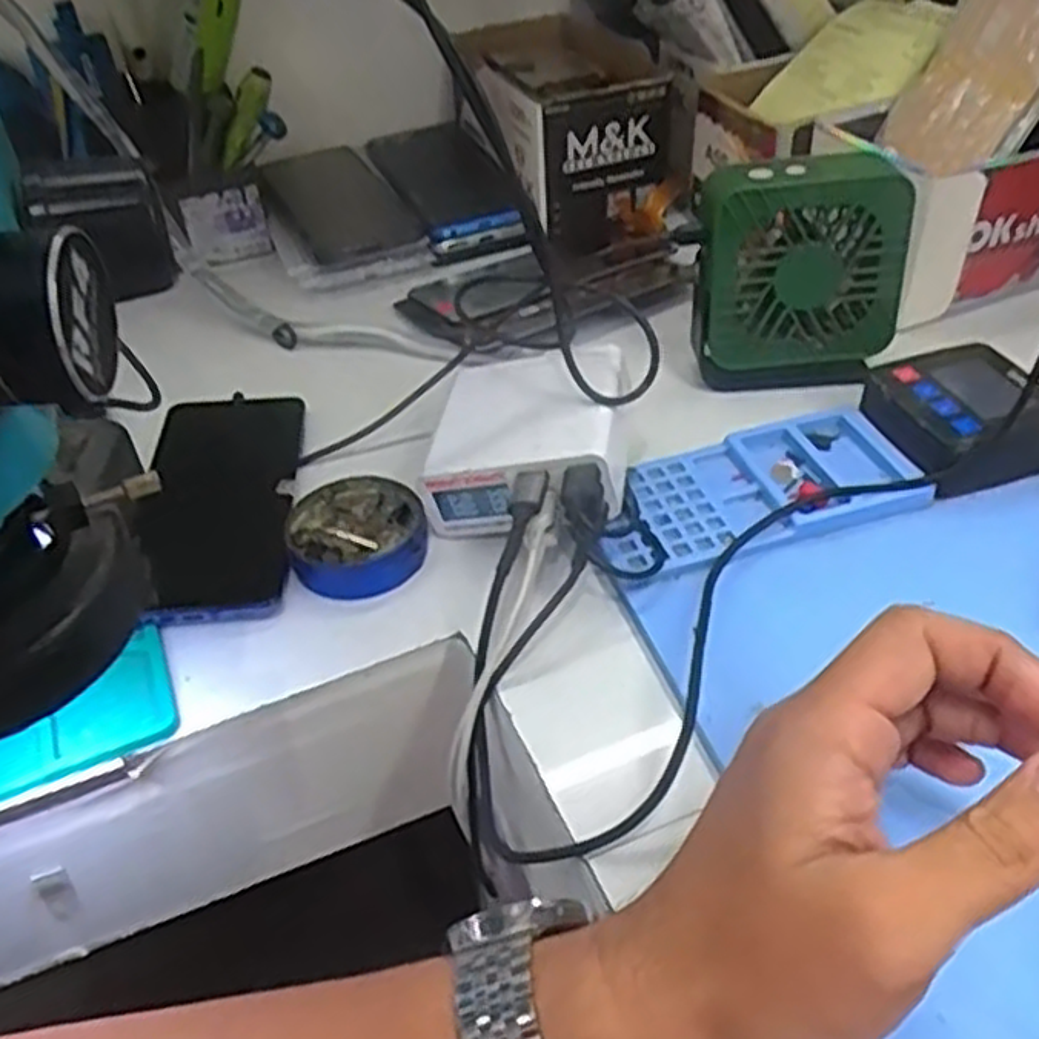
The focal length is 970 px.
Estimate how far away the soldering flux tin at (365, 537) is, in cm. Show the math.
Edge pixels: (285, 537), (428, 537)
Physical span: about 6.5 cm
Apparent span = 428 - 285 = 143 px
Distance = focal length * physical span / apparent span = 970 * 6.5 / 143 = 44.1 cm
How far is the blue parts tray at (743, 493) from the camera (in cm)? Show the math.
Edge pixels: (601, 547), (912, 463)
Physical span: about 14.7 cm
Apparent span = sqrt((912 - 601)^2 + (547 - 463)^2) = 322 px
Distance = focal length * physical span / apparent span = 970 * 14.7 / 322 = 44.3 cm
